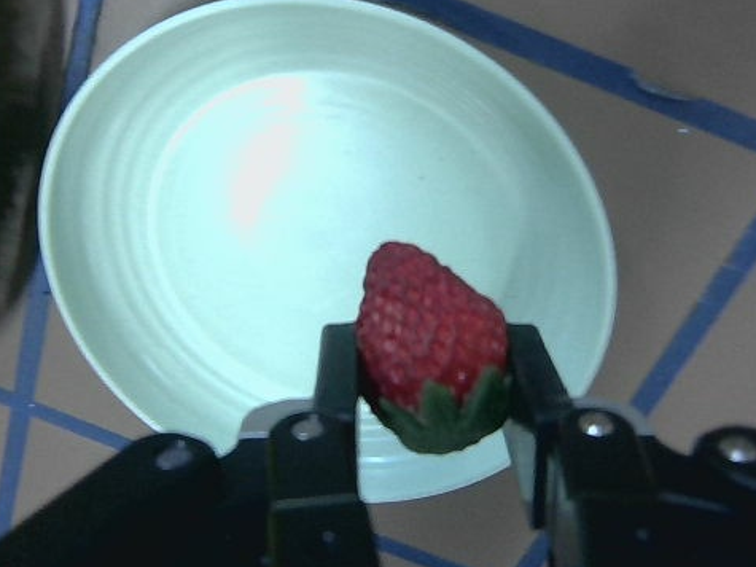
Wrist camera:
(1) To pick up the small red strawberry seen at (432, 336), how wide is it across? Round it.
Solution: 3 cm wide.
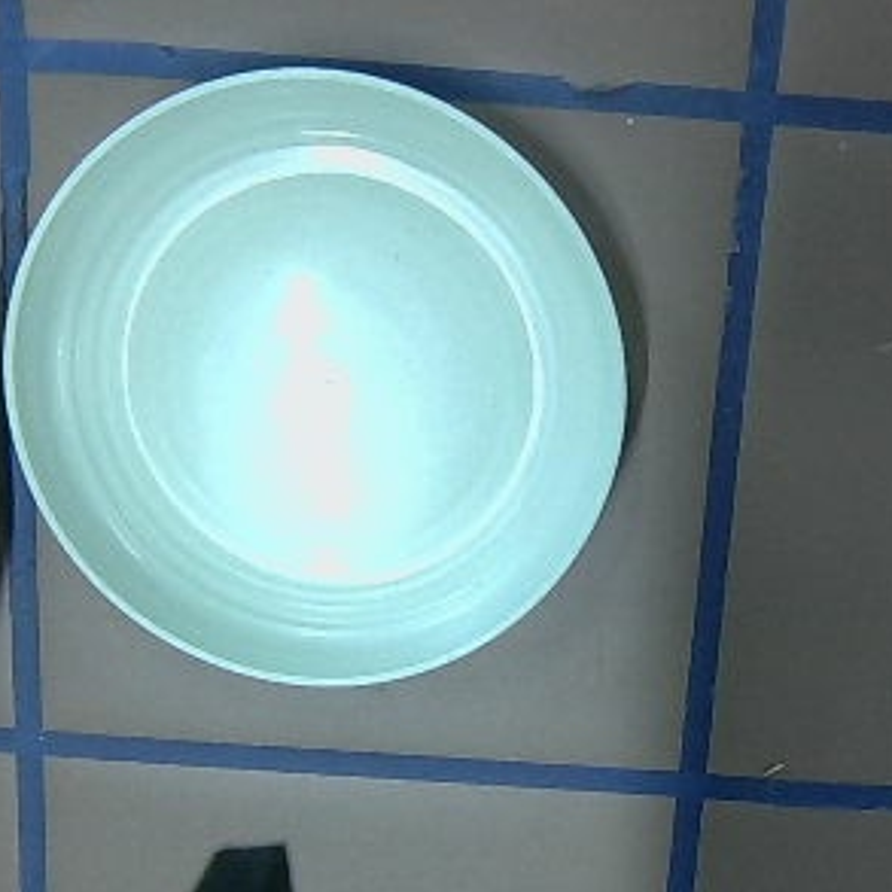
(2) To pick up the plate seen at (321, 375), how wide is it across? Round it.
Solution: 20 cm wide.
